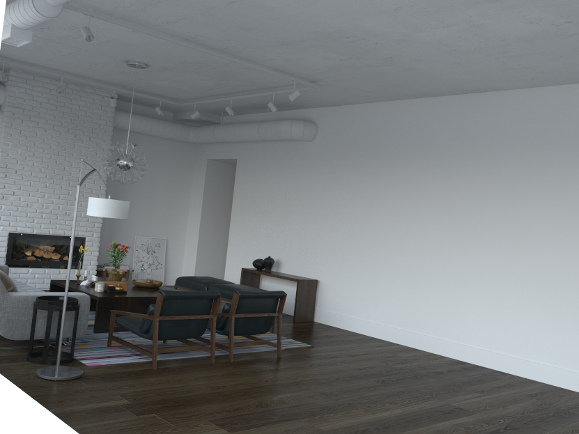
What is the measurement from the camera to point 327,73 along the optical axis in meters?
7.29

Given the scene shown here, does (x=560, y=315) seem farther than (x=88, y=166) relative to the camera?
No

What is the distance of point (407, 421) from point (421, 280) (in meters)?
3.26

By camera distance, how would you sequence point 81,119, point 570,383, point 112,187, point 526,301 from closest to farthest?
point 570,383 → point 526,301 → point 81,119 → point 112,187

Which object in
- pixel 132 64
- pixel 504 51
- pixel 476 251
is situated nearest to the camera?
pixel 504 51

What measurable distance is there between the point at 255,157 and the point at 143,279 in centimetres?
340

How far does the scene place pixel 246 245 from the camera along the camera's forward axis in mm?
10527

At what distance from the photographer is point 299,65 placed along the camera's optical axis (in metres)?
7.08

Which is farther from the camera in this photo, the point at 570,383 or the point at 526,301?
the point at 526,301

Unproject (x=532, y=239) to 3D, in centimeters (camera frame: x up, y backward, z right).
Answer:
(-25, -675, 269)

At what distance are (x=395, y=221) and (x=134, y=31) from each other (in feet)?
13.2

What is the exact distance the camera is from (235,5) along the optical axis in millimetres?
5303

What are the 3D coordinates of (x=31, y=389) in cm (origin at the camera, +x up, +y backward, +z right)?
(-127, -465, -190)

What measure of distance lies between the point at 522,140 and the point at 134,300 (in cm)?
476

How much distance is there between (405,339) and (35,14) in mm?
5618

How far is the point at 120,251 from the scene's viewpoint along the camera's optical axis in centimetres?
785

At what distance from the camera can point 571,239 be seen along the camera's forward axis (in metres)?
6.43

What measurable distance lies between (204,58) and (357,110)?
2578mm

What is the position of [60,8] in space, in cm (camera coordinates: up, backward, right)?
(155, -462, -170)

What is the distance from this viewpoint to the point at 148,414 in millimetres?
4326

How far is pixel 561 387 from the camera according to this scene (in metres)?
6.37

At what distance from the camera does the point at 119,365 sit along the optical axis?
557 centimetres

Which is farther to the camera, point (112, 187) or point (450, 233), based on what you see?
point (112, 187)
